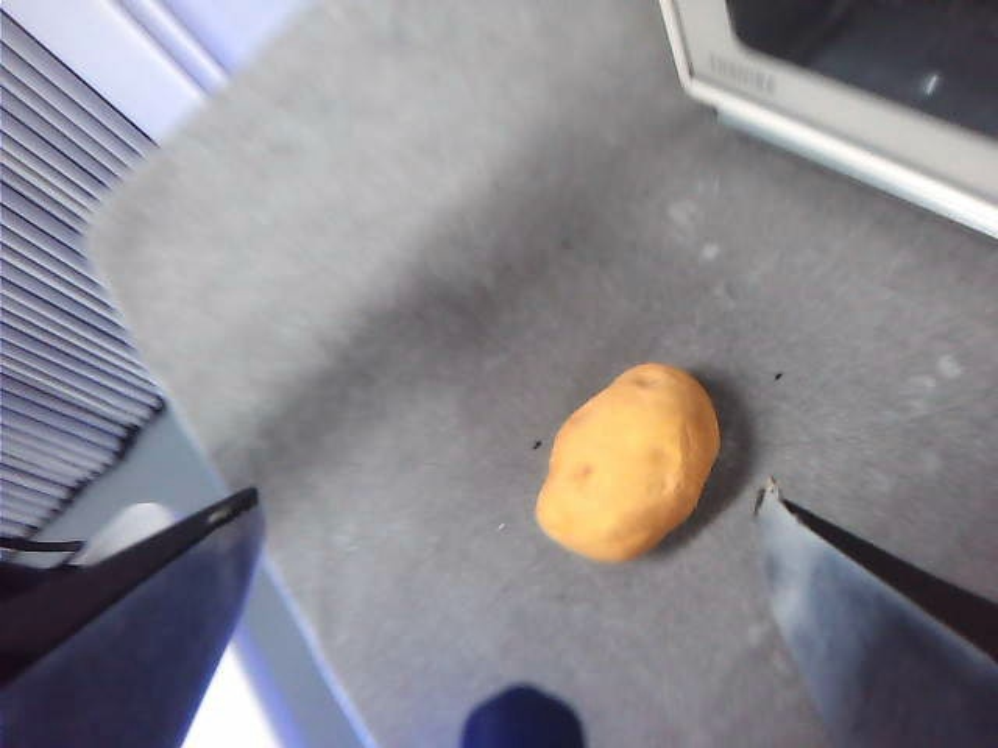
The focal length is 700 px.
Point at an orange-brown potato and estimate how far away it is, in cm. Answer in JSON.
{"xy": [630, 458], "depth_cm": 28.5}
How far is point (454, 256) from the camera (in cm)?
43.6
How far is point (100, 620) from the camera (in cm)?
8.3
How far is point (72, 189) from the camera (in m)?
1.21
